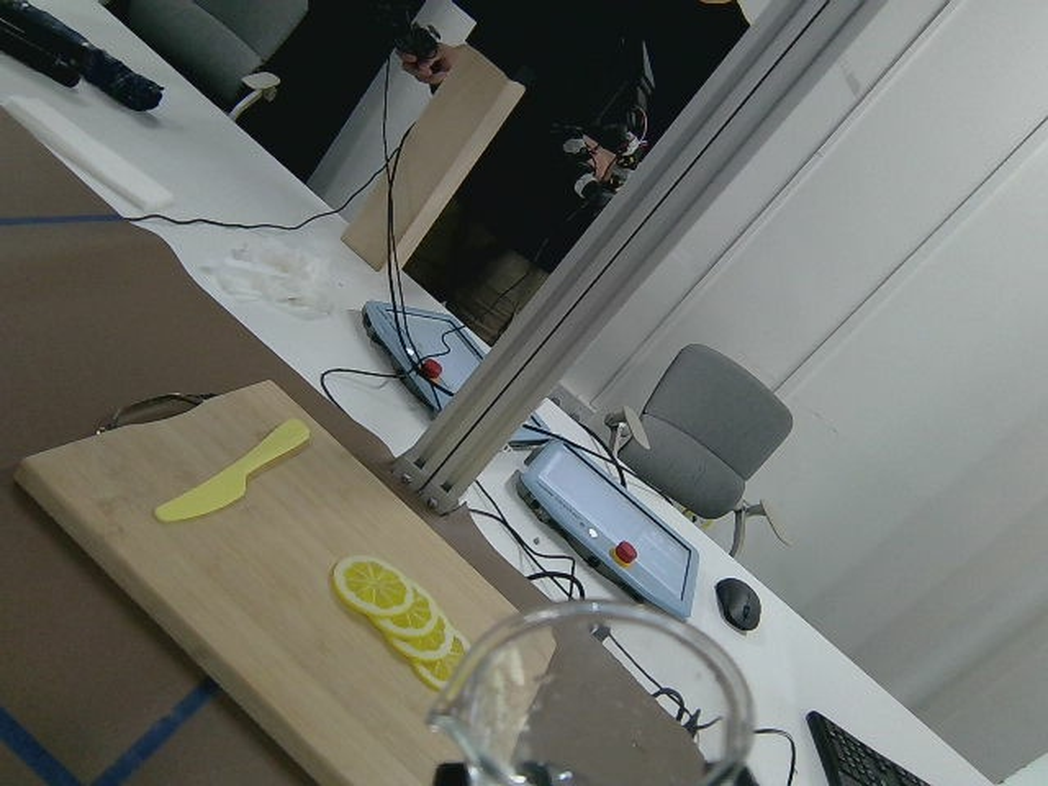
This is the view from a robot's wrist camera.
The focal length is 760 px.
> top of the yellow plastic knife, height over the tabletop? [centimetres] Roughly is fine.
4 centimetres.
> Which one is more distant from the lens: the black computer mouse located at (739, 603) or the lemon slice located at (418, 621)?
The black computer mouse.
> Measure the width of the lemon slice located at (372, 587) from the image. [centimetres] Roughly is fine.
6 centimetres.
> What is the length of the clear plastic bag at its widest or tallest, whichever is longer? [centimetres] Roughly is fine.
15 centimetres.
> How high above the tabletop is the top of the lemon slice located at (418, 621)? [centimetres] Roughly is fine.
5 centimetres.
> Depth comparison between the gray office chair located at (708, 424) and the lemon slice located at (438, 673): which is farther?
The gray office chair.
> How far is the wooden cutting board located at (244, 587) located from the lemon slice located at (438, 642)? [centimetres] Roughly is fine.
14 centimetres.
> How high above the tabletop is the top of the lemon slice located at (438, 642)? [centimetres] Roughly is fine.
5 centimetres.
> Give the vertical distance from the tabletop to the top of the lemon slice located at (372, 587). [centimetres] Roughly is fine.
5 centimetres.
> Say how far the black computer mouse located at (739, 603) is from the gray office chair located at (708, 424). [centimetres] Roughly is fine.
106 centimetres.
